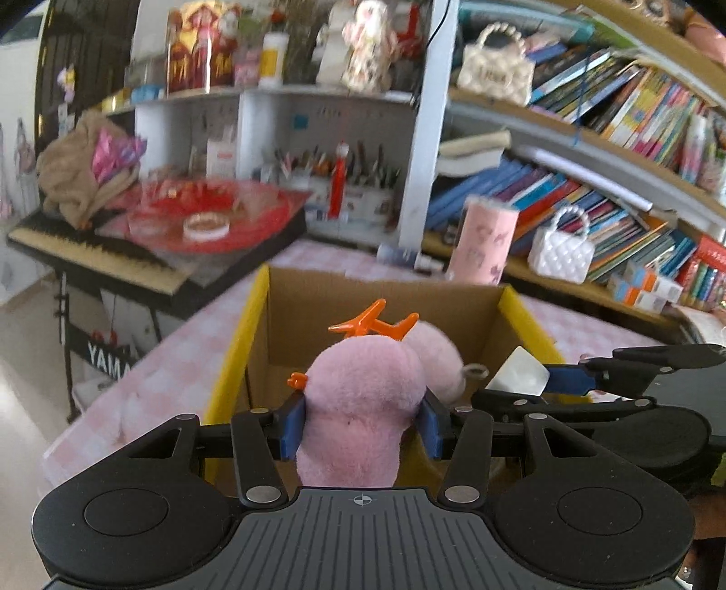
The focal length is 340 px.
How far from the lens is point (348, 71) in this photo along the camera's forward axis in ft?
1.422

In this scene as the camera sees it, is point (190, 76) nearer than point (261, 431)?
No

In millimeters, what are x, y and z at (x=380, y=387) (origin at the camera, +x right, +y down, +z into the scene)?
(6, 27, 121)

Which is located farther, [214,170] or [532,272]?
[214,170]

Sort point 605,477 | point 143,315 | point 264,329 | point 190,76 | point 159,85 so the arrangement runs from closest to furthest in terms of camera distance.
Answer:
point 605,477, point 264,329, point 190,76, point 159,85, point 143,315

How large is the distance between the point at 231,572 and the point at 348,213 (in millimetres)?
757

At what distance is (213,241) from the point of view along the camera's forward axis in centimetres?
47.6

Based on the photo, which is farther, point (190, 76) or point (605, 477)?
point (190, 76)

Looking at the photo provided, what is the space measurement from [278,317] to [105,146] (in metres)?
0.850

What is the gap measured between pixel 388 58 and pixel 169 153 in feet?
2.446

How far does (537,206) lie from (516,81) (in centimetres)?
24.8

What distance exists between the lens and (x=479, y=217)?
439 millimetres

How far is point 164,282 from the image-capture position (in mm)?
438

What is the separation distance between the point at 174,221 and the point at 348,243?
0.343 m

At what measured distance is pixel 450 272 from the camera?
1.669ft

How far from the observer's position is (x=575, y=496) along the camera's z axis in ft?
0.168

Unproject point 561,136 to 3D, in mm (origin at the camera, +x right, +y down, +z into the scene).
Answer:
(384, -346, 514)

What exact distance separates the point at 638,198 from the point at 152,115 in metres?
1.235

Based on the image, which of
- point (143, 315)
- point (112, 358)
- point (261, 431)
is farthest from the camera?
point (143, 315)

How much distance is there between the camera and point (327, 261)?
0.583 metres

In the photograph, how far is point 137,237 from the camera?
0.448 m

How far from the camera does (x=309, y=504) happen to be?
57mm

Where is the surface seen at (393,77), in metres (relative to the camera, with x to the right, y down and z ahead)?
(0.055, -0.447, 0.527)
